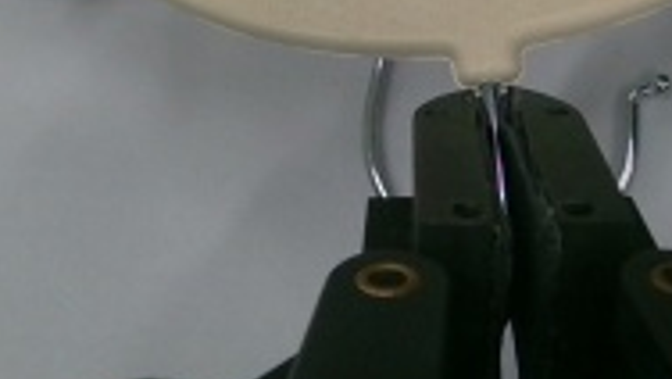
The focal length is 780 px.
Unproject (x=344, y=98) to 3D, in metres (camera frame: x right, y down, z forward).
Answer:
(0.002, -0.017, 0.142)

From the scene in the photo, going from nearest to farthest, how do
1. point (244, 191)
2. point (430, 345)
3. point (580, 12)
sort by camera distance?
point (430, 345) → point (580, 12) → point (244, 191)

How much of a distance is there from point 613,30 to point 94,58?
100 mm

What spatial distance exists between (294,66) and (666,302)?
3.76 inches

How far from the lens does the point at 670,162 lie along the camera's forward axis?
12.6 cm

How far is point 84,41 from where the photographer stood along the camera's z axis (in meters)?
0.159

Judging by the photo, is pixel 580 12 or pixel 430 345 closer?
pixel 430 345

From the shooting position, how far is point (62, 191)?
0.153 meters

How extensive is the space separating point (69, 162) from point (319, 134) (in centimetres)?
4.9

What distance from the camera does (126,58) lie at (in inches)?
6.12

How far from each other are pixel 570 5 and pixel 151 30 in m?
0.094

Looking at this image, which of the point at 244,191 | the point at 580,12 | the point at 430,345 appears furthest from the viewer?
the point at 244,191

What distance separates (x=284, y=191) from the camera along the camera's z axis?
142 millimetres

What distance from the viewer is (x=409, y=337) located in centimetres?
6.3

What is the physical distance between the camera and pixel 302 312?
0.136m

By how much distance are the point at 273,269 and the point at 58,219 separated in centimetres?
4.3

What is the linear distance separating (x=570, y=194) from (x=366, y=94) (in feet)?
0.233

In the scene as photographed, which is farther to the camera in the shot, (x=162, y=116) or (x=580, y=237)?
(x=162, y=116)

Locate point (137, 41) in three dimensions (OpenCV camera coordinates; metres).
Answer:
(-0.039, -0.030, 0.156)

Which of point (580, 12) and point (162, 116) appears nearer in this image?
point (580, 12)

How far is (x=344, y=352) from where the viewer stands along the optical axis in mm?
63

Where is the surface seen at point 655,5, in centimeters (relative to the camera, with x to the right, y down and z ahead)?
(3.8, -2.1, 8.6)

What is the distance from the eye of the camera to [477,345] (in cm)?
7.6
